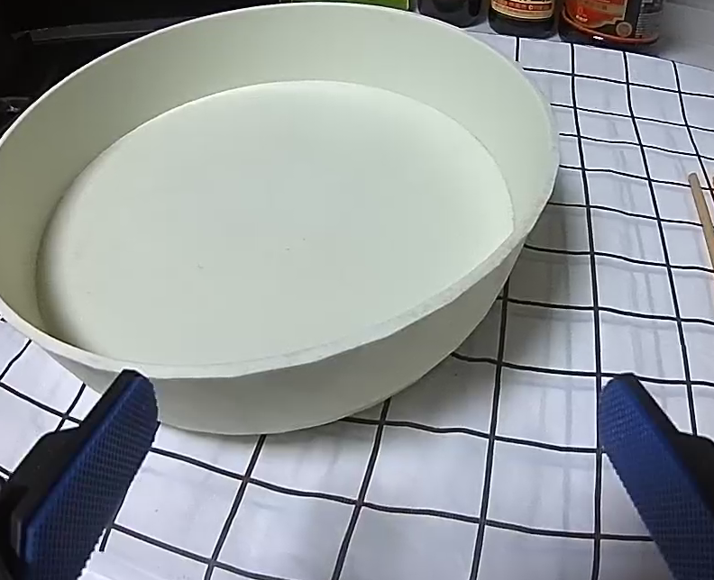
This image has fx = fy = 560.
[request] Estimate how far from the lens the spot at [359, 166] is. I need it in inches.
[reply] 12.3 in
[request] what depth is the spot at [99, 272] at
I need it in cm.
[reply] 26.3 cm
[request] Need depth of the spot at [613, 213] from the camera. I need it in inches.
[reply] 12.0 in
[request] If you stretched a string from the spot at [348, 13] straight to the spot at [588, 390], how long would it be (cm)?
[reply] 27.6 cm
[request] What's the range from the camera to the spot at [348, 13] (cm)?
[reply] 33.5 cm
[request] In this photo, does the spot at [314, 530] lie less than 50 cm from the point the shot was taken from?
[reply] Yes
